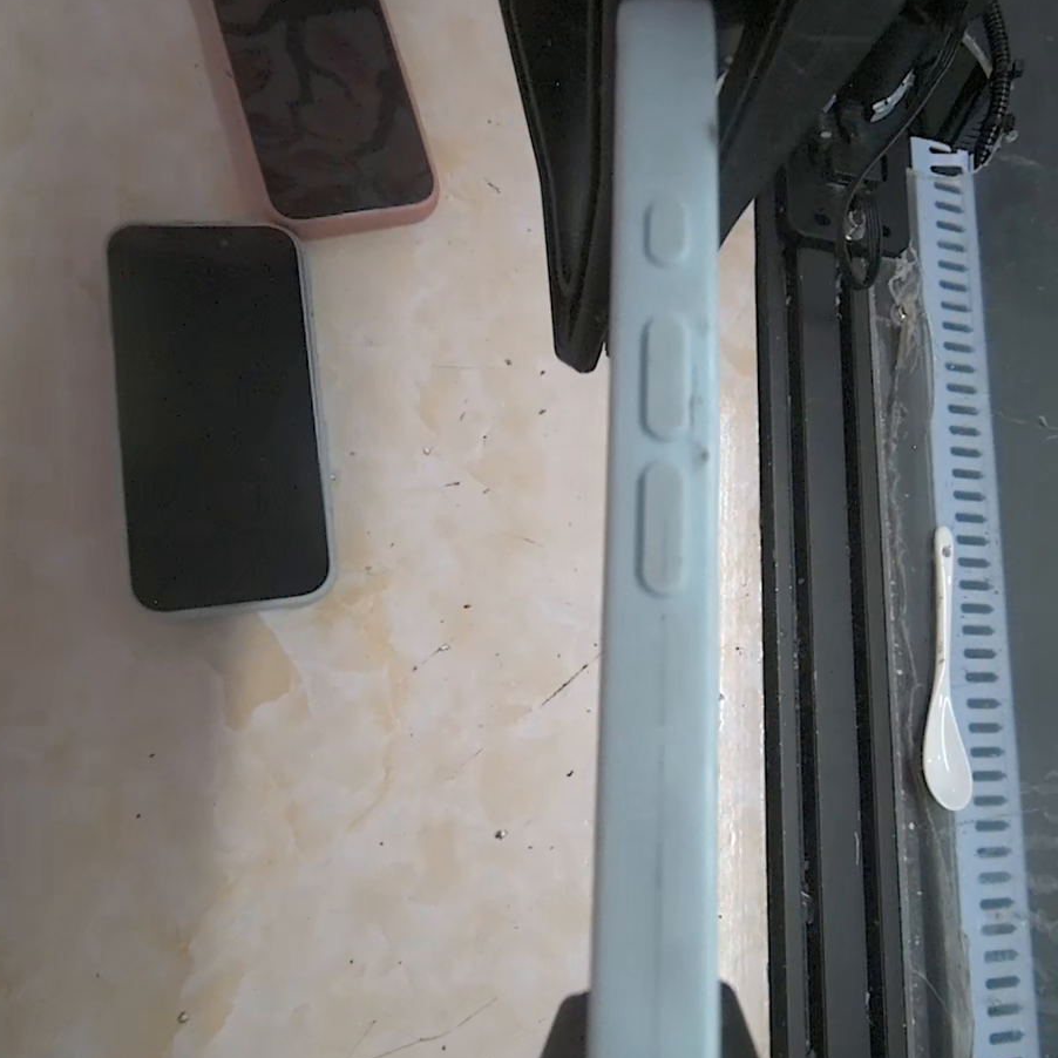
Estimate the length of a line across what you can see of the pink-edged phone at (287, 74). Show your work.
Physical size ≈ 7.8 cm
Edge pixels: (220, 95), (394, 42)
Apparent size = √((394 - 220)² + (95 - 42)²) = 182 px
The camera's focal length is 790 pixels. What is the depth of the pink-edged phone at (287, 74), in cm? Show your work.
Depth = focal length · physical size / apparent size = 790 · 7.8 / 182 = 33.9 cm
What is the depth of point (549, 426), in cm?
35.5
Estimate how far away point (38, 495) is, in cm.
29.9
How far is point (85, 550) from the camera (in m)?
0.30
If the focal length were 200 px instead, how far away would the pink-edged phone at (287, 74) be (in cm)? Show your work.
Depth = focal length · physical size / apparent size = 200 · 7.8 / 182 = 8.6 cm
